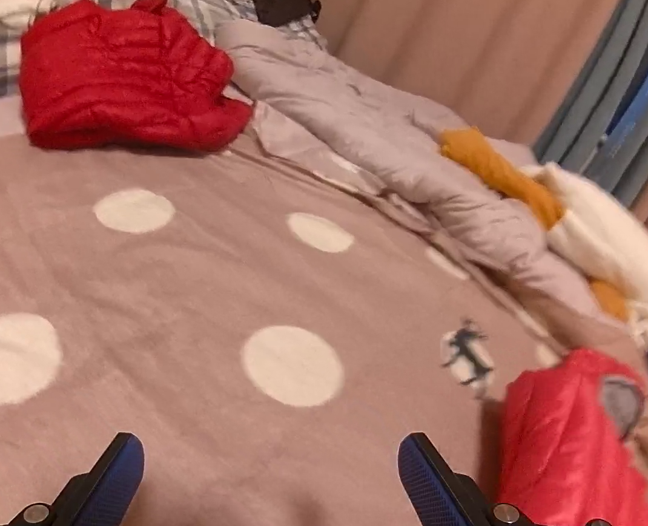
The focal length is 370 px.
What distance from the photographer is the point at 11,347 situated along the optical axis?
15.4 centimetres

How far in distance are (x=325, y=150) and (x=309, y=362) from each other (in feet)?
1.415

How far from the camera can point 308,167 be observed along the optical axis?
505mm

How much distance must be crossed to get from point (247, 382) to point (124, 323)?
0.281 feet

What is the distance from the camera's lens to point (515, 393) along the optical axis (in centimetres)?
24.9

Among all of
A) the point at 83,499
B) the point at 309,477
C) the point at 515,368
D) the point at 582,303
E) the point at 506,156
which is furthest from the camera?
the point at 506,156

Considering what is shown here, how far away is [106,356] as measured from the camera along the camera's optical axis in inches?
7.13

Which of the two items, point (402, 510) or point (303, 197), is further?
point (303, 197)

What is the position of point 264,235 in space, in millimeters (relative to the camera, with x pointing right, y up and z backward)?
(-53, 26, -340)

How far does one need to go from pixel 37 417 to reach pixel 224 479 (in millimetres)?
104

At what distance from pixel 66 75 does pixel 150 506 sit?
0.433m

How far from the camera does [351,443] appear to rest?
8.24 inches

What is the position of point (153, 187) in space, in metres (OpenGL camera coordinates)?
(-0.159, 0.079, -0.330)

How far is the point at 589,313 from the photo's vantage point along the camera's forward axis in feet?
1.391

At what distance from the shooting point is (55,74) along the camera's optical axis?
31.0 cm

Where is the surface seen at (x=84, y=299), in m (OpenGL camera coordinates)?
(-0.152, -0.017, -0.204)

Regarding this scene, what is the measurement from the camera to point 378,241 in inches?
16.78

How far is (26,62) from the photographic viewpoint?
325mm

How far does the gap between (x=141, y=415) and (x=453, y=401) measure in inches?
9.37

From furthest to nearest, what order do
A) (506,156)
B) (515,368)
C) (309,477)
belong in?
(506,156)
(515,368)
(309,477)

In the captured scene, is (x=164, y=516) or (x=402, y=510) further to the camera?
(x=402, y=510)

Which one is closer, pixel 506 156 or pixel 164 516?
pixel 164 516

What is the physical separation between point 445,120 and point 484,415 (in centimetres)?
94.9
